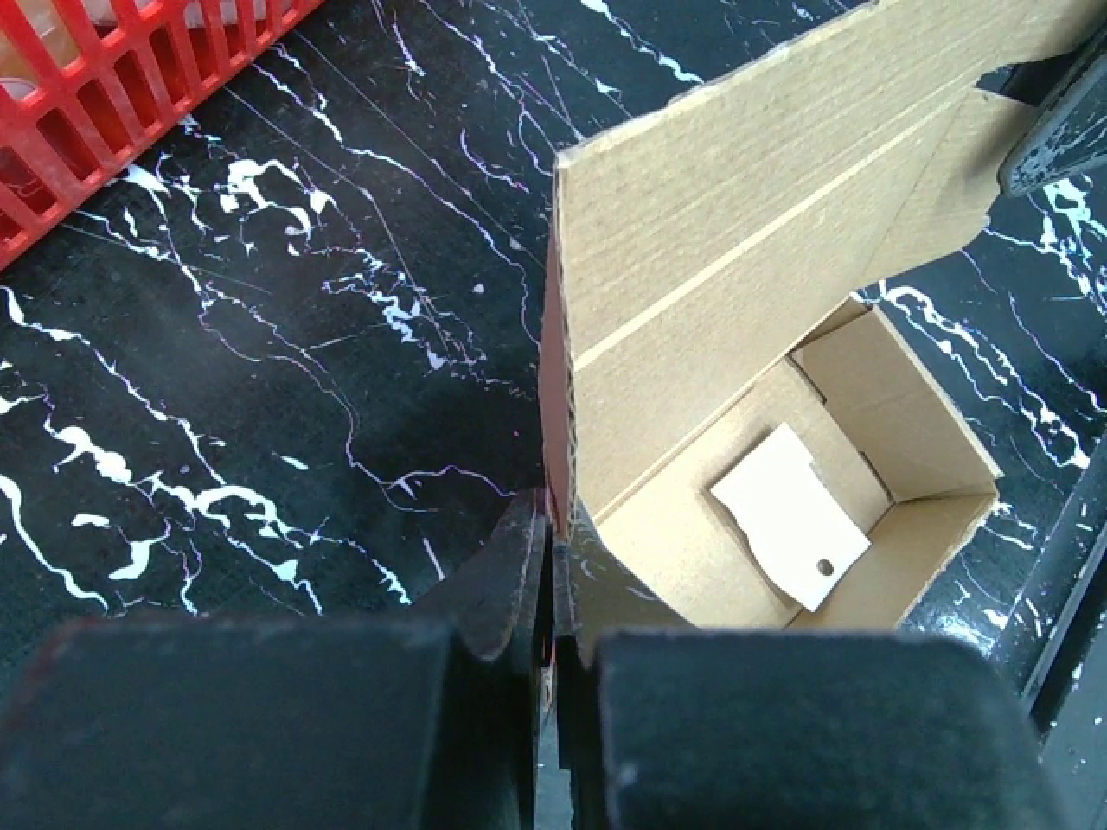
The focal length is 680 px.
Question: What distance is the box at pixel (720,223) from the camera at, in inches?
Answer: About 5.2 inches.

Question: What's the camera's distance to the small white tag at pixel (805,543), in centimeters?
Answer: About 29.0 centimeters.

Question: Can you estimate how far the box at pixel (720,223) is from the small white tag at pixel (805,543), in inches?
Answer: About 7.7 inches.

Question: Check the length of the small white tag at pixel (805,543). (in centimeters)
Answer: About 6.6 centimeters.

